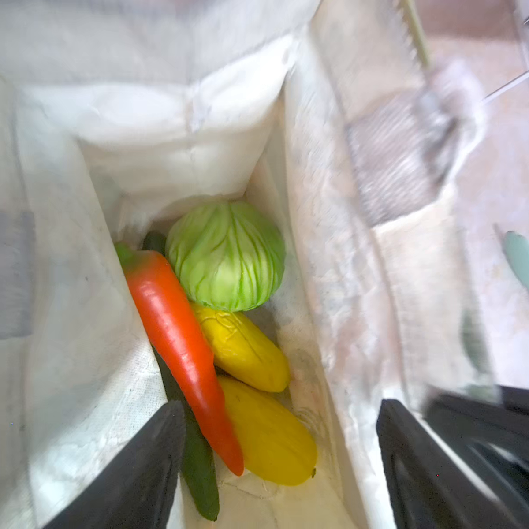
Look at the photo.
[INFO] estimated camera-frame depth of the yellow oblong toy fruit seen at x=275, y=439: 25.6 cm
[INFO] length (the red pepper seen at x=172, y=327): 19.0 cm
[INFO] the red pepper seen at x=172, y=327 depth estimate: 21.1 cm
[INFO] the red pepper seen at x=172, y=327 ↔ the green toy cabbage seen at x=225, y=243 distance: 6.8 cm
